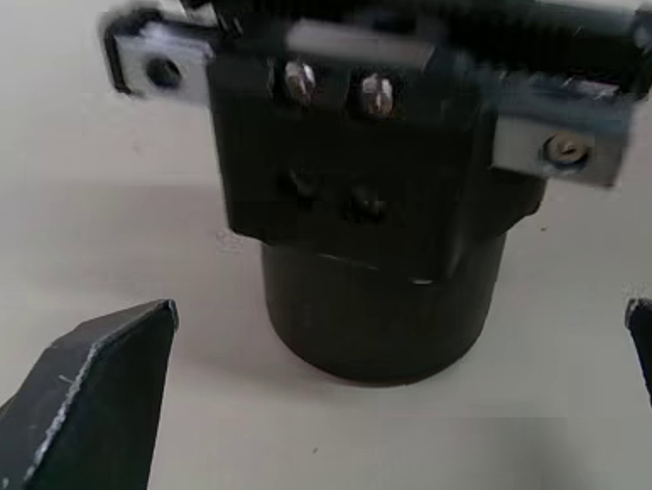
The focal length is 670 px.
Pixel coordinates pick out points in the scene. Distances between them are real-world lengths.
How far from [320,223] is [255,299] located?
54 millimetres

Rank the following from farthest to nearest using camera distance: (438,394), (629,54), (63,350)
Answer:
(438,394) → (629,54) → (63,350)

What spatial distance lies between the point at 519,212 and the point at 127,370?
6.5 cm

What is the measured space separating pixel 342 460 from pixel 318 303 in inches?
1.12

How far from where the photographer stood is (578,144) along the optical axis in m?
0.088

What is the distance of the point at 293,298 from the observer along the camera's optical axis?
123 mm

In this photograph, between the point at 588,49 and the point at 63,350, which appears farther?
the point at 588,49

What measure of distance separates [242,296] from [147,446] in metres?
0.062

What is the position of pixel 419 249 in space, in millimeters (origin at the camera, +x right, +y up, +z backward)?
(13, -1, -95)

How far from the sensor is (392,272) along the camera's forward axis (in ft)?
0.325

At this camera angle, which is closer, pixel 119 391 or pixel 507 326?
pixel 119 391

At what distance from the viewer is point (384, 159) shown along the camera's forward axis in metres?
0.088

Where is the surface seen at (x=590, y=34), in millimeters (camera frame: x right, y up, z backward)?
(40, 31, -99)

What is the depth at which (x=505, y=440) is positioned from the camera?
119 millimetres

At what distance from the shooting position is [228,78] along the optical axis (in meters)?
0.090

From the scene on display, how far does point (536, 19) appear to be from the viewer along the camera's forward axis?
101mm

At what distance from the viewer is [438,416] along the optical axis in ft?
0.407

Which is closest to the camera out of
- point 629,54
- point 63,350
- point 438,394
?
point 63,350

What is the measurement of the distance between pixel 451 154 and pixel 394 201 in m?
0.011

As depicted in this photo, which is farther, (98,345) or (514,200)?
(514,200)

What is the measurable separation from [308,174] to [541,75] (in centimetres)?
4.2

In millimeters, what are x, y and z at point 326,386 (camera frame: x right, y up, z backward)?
(0, -28, -130)

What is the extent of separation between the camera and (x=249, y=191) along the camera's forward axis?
99mm
